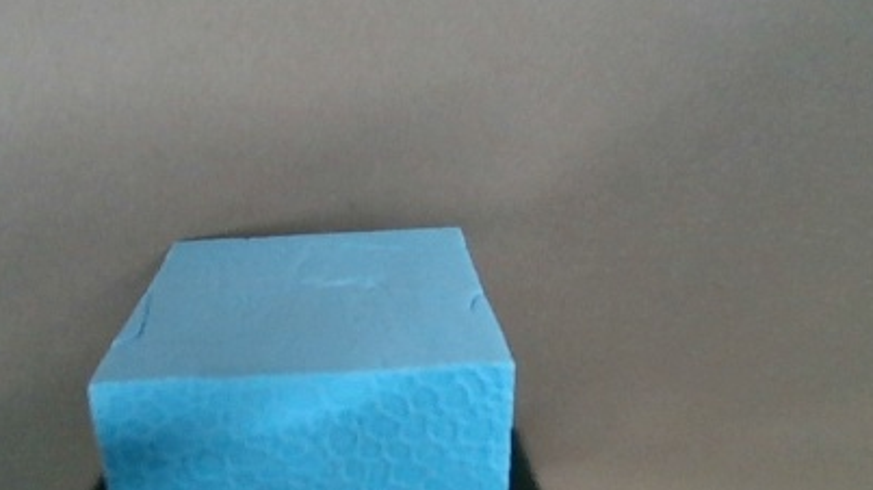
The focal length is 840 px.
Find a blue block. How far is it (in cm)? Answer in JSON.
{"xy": [304, 395], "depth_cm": 11.7}
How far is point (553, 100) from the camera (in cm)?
16.7
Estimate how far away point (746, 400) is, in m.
0.18
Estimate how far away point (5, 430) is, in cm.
17.8
